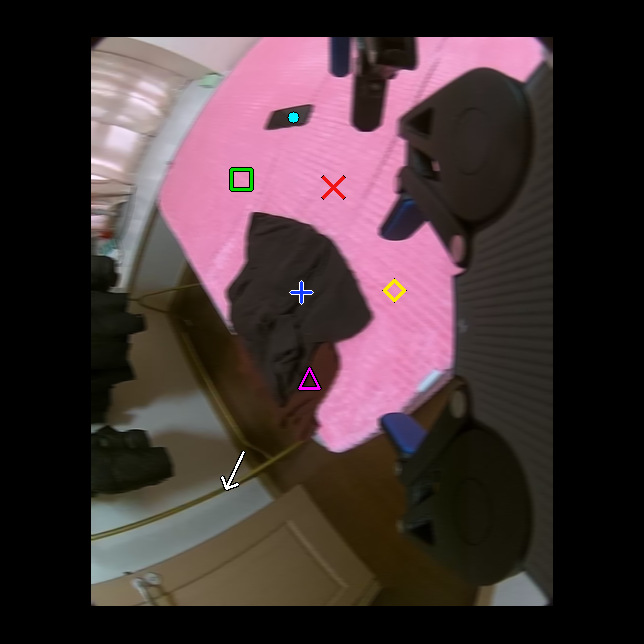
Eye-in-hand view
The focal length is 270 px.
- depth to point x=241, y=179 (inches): 28.5
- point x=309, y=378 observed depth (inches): 22.3
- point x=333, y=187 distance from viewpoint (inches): 21.8
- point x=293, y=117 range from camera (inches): 23.9
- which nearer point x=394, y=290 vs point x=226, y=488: point x=394, y=290
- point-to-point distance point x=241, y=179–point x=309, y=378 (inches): 25.3
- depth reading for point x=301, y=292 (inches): 22.5
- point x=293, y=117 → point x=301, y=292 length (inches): 21.7
